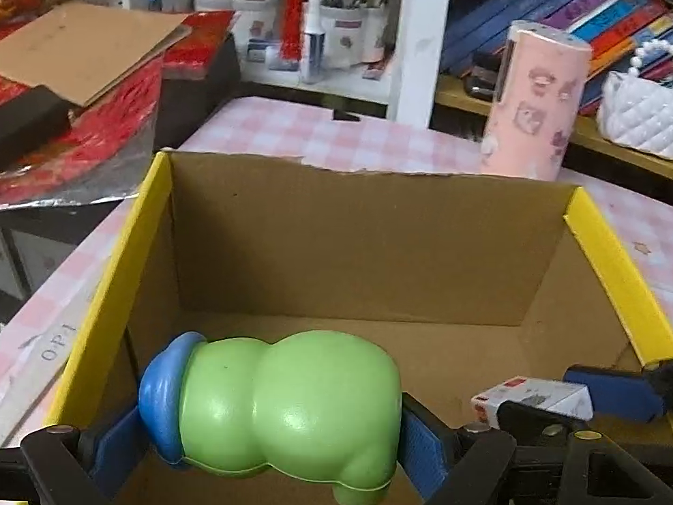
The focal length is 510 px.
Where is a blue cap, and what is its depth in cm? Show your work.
Position in the image: (163, 377)
Opposite edges: (156, 448), (177, 337)
Size in pixels = sqrt((177 - 156)**2 + (448 - 337)**2) = 113 px
Real size ~ 3.0 cm
Distance from the camera = focal length * real size / size in pixels = 510 * 3.0 / 113 = 13.5 cm
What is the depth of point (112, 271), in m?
0.18
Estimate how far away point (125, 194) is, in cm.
40.3
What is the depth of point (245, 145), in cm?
50.6
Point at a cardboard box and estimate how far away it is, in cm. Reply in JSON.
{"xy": [478, 279], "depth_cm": 29.3}
